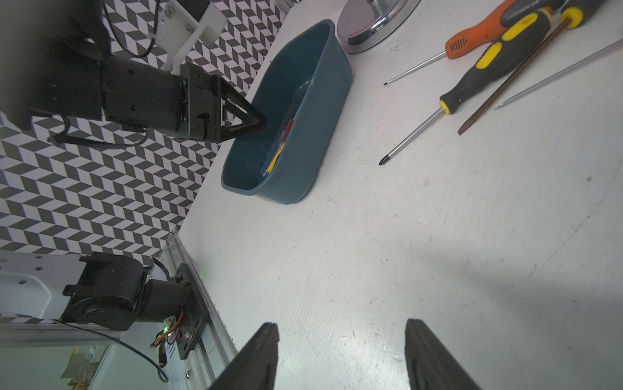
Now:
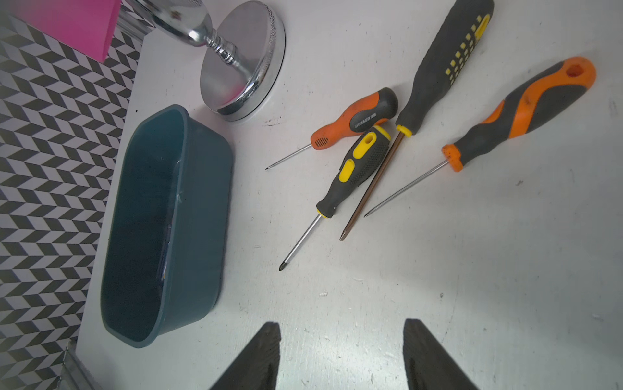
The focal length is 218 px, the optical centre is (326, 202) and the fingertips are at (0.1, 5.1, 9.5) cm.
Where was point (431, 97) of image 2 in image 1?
out of view
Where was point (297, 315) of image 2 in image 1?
[389, 203]
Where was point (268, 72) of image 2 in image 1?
[404, 8]
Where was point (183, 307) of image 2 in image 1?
[283, 185]
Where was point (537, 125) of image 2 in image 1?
out of view
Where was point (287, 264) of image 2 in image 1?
[390, 159]
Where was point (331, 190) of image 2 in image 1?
[462, 80]
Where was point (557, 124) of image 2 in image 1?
out of view
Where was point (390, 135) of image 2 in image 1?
[552, 21]
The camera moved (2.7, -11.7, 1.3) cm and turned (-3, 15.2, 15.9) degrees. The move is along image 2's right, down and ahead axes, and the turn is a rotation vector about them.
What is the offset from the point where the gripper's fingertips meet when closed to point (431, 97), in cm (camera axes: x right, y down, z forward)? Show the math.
In image 1: out of view, so can't triangulate
Depth by eye: about 15.1 cm
Right of the camera: about 7.3 cm
Down from the camera: about -6.9 cm
Offset = (right, down, depth) - fingertips = (7.3, -6.9, 15.1) - (0.1, 5.1, 9.5) = (7.2, -12.0, 5.6) cm
Would closing now pinch that exact spot? no
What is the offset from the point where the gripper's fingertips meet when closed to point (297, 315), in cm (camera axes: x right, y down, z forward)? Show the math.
In image 1: (389, 203)
Lens distortion: small
With the camera's turn undone = (389, 203) rotated by (3, -15.2, -15.9) degrees = (327, 183)
Shift in y = 183 - 315 = -132 px
Pixels from centre = 183 - 202 = -19 px
Depth = (focal length * move down - pixels from centre * move ahead) / shift = (218 * (-11.7) - (-19) * 1.3) / (-132) = (-2550.6 - (-24.7)) / (-132) = -2525.9 / (-132) = 19.1 cm
Right of the camera: about -2.5 cm
Down from the camera: about 9.3 cm
Offset = (right, down, depth) - fingertips = (-2.5, 9.3, 19.1) - (0.1, 5.1, 9.5) = (-2.6, 4.2, 9.6) cm
Would closing now pinch that exact spot? no
